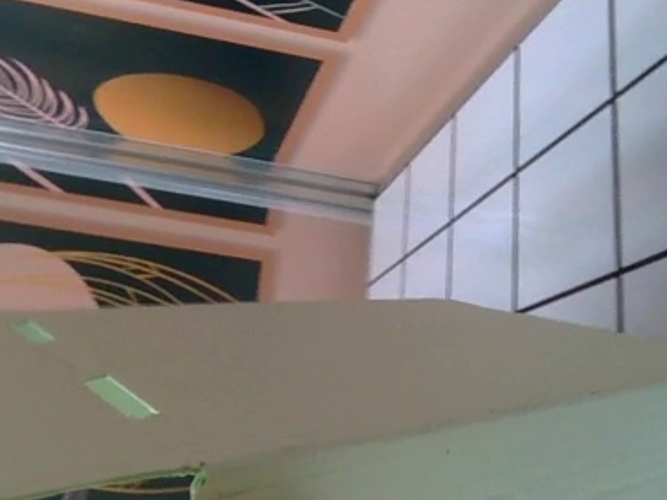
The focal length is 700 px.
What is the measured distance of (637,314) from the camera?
35.9cm

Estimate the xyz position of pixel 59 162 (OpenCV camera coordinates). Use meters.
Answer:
(-0.314, -0.101, 0.785)

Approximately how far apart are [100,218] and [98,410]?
2.406 feet

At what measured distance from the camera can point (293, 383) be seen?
122mm

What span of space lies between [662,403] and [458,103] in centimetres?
50.6

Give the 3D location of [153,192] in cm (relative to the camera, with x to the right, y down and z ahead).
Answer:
(-21.3, -6.8, 82.0)

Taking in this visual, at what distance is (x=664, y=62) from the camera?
0.378 meters

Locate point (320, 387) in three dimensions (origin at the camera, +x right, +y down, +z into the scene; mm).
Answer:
(-2, 24, 121)

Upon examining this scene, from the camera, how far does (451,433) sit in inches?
4.10

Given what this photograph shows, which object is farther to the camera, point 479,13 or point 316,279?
point 316,279

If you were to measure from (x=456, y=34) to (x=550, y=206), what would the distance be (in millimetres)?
203

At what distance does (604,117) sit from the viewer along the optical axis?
41.7cm

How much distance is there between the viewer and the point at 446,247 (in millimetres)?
596

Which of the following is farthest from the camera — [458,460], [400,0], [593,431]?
[400,0]

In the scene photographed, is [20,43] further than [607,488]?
Yes

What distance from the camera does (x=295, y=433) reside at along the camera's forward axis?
0.307 ft

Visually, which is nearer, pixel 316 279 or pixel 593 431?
pixel 593 431

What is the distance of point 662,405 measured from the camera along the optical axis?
0.144 meters

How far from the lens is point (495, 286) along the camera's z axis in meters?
0.501

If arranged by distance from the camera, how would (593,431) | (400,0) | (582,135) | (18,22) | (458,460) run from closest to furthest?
(458,460) < (593,431) < (582,135) < (400,0) < (18,22)

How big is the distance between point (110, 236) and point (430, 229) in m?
0.375

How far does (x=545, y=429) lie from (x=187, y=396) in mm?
60

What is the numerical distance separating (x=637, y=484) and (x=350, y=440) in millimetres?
77
